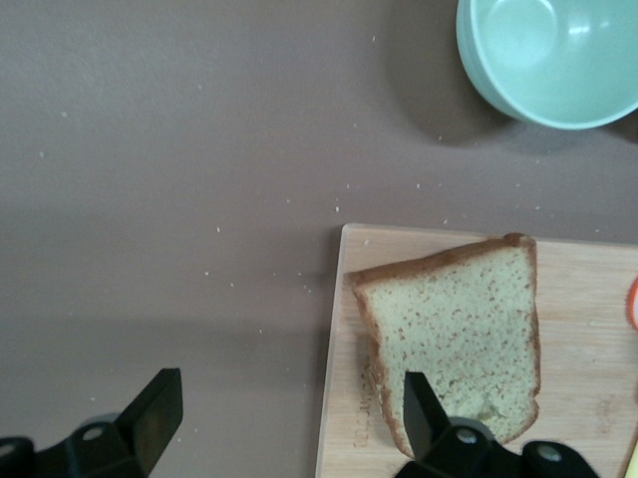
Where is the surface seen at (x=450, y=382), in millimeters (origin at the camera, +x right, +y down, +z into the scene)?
(83, 92, 248)

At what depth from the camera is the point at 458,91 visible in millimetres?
241

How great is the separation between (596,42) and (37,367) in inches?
15.53

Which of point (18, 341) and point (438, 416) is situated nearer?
point (438, 416)

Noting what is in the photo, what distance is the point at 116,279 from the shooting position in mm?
240

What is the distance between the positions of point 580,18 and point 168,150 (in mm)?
253

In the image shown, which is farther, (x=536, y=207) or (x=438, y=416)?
(x=536, y=207)

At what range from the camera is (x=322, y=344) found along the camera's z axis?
26.5cm

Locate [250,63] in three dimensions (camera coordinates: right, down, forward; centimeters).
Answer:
(-4.1, -10.4, 22.4)

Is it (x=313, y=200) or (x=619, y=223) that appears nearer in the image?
(x=313, y=200)

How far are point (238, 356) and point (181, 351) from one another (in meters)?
0.04

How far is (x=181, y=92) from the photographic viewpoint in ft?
0.73

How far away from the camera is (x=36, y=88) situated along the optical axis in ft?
0.70

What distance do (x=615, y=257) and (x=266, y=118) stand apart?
0.25 m

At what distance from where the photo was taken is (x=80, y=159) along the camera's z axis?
8.82 inches

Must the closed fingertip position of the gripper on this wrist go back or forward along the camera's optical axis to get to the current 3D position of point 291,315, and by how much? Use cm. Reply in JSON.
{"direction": "forward", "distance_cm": 9.4}

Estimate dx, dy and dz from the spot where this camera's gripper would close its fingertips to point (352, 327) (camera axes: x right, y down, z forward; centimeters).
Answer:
(3.1, -0.3, 8.8)

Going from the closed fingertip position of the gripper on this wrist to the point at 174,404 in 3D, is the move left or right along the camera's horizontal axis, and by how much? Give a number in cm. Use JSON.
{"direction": "left", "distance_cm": 4.4}

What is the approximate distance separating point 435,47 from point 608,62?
0.10 m

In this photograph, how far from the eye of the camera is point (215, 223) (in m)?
0.24

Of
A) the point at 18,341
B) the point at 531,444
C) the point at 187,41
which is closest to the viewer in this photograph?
the point at 531,444

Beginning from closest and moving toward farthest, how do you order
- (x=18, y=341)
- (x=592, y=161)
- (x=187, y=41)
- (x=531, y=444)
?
(x=531, y=444) < (x=187, y=41) < (x=18, y=341) < (x=592, y=161)

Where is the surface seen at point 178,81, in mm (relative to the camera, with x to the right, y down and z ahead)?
(-83, -93, 222)

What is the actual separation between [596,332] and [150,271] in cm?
30.8

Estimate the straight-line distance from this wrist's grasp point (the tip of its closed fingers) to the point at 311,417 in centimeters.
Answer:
12.9

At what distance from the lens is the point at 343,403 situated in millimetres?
261

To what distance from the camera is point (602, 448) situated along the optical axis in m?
0.29
